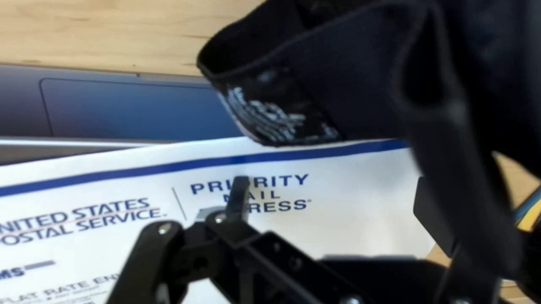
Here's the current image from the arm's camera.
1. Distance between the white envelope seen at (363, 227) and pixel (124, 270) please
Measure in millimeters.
About 151 millimeters.
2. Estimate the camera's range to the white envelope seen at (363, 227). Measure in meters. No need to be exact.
About 0.20 meters.
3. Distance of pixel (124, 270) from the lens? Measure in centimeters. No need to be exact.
About 9 centimeters.
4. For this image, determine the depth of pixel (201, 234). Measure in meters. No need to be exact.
About 0.11 meters.
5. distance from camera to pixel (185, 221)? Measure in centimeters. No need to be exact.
About 17 centimeters.
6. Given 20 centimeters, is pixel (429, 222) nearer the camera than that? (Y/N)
Y.
